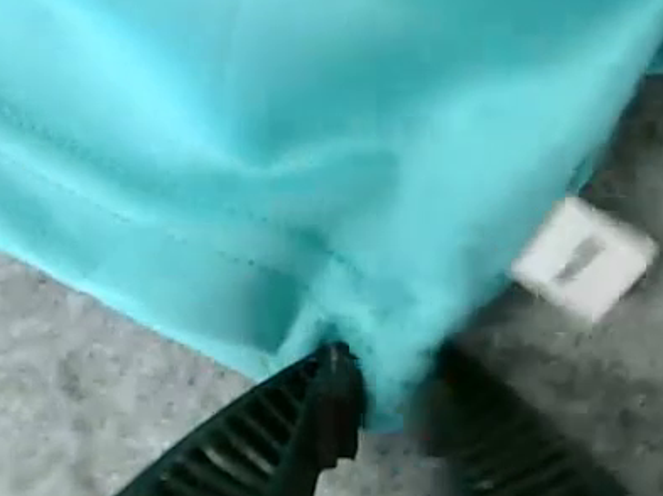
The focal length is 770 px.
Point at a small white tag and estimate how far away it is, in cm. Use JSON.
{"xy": [584, 258], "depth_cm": 12.1}
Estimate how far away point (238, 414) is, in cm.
10.8
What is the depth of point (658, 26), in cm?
11.4
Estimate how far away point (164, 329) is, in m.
0.13
